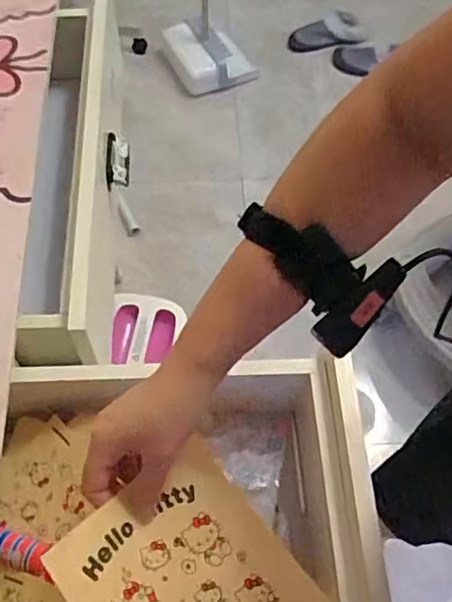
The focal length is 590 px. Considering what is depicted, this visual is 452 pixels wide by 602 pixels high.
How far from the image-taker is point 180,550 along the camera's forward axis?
403 millimetres

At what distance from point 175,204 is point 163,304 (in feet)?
1.21

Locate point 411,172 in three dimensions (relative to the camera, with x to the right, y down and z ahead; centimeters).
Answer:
(10.8, -7.4, 36.3)

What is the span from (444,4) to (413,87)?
6.683ft

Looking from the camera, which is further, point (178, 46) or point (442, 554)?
point (178, 46)

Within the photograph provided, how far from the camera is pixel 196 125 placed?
5.706 feet

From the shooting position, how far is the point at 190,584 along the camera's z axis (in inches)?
15.42

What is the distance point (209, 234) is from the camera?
158.8 centimetres

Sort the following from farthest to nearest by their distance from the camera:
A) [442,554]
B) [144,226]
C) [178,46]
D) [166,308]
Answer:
1. [178,46]
2. [144,226]
3. [166,308]
4. [442,554]

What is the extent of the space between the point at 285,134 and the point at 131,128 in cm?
43.4

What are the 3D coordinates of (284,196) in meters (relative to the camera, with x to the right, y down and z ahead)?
(0.036, -0.064, 0.384)

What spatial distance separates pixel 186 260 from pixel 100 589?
1218mm

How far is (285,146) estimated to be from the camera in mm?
1726

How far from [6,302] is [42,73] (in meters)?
0.31

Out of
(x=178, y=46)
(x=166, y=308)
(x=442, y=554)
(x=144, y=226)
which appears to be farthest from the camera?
(x=178, y=46)

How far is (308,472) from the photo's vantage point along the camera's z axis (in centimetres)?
65.4

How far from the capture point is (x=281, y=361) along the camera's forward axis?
1.926ft

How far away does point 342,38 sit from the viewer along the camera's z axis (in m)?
1.99

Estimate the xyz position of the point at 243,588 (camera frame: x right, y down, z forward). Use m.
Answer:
(0.013, 0.204, 0.399)

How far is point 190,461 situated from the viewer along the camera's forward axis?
43.3 cm

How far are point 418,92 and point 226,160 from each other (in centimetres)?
136.1

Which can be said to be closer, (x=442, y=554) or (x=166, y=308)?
(x=442, y=554)
